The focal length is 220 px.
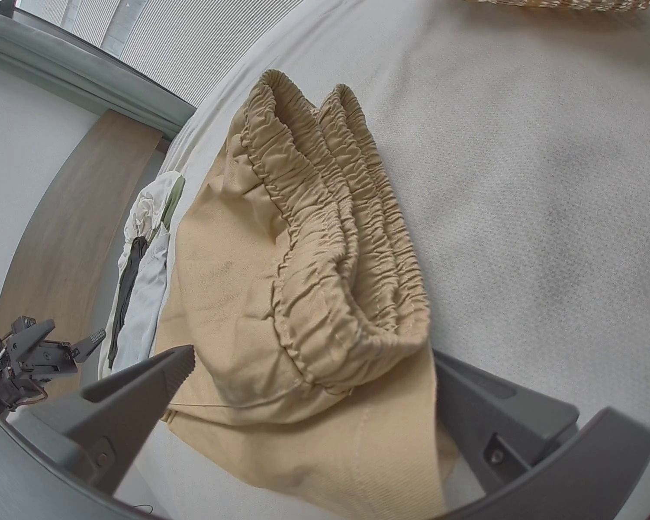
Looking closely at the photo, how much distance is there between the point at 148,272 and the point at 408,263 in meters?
0.441

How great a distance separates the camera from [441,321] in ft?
0.274

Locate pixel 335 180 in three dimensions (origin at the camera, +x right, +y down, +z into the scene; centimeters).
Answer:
(0.5, -3.5, 9.8)

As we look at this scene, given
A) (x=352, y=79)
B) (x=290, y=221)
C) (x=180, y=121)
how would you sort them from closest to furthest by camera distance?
(x=290, y=221), (x=352, y=79), (x=180, y=121)

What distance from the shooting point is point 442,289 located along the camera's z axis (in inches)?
3.41

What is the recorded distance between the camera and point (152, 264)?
1.133ft

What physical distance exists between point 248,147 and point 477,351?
0.445ft

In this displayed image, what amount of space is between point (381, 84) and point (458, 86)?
0.061 m

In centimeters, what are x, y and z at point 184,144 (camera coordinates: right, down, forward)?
(-49.9, -40.8, 64.4)

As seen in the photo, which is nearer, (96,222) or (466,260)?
(466,260)

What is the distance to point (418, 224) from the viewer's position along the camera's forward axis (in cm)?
10.0

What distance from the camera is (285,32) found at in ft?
1.250

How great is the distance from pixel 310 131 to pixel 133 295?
466 mm

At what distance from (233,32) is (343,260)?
1.303 m

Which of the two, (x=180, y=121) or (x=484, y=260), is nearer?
(x=484, y=260)

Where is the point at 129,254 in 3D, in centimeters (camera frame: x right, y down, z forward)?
(-50.4, -0.3, 45.5)

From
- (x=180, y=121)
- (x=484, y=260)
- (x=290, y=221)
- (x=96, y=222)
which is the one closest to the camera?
(x=484, y=260)

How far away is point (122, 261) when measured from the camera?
466 mm

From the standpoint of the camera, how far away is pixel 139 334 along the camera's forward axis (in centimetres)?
30.3

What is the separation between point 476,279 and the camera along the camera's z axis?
7.9 centimetres

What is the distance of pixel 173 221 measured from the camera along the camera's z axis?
1.255 feet

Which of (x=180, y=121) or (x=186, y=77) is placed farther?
(x=180, y=121)
